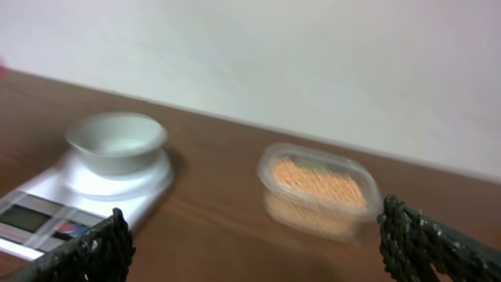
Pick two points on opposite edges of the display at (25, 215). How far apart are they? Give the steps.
Real span ≈ 2.5 cm
Opposite edges: (21, 228), (28, 208)
Apparent span = √((28 − 21)² + (228 − 208)²) = 21 px
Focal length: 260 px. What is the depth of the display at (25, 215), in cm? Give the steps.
Distance = focal length × real span ÷ apparent span = 260 × 2.5 ÷ 21 = 31.0 cm
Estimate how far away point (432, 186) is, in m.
0.508
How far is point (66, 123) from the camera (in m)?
0.531
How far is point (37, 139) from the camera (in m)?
0.462
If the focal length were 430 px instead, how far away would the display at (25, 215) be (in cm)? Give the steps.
Distance = focal length × real span ÷ apparent span = 430 × 2.5 ÷ 21 = 51.2 cm
